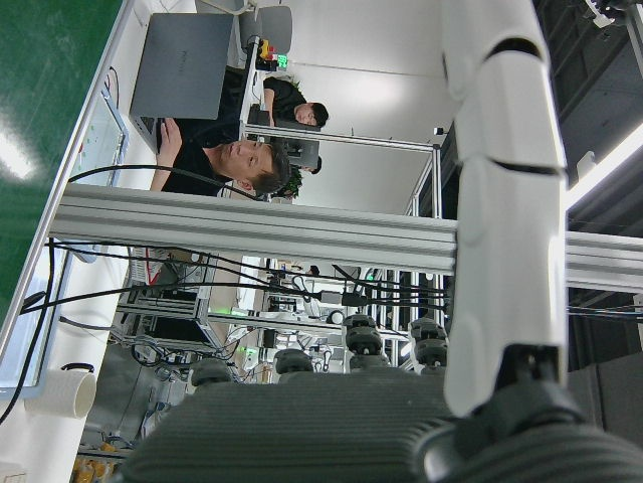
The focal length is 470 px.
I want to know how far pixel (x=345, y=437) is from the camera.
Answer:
0.078m, roughly.
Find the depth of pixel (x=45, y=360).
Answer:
Close to 0.833m.
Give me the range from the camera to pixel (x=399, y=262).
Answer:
The camera is 0.552m from pixel (x=399, y=262).
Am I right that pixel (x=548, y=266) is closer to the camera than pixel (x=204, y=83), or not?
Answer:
Yes.
